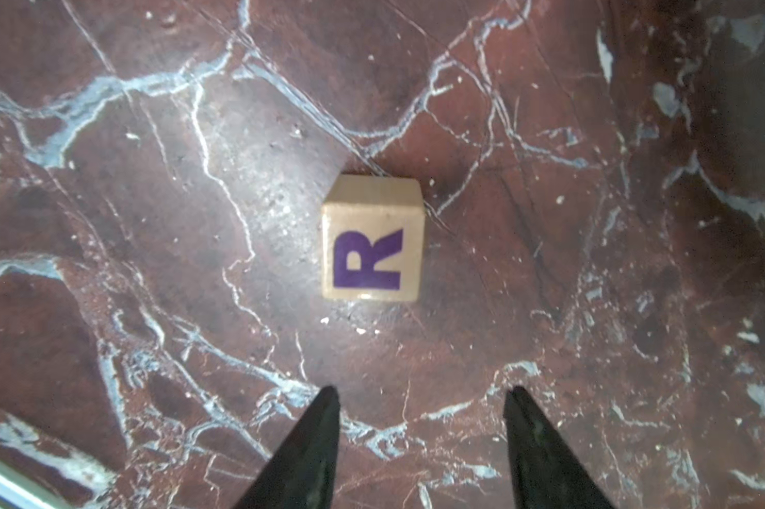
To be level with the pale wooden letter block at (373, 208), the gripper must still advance 2.5 cm.
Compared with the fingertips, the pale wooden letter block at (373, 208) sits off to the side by 1.4 cm left.
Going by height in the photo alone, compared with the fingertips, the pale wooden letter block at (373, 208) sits higher.
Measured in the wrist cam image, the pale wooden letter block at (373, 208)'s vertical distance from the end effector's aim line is 4.4 cm up.
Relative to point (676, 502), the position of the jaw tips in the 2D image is higher.
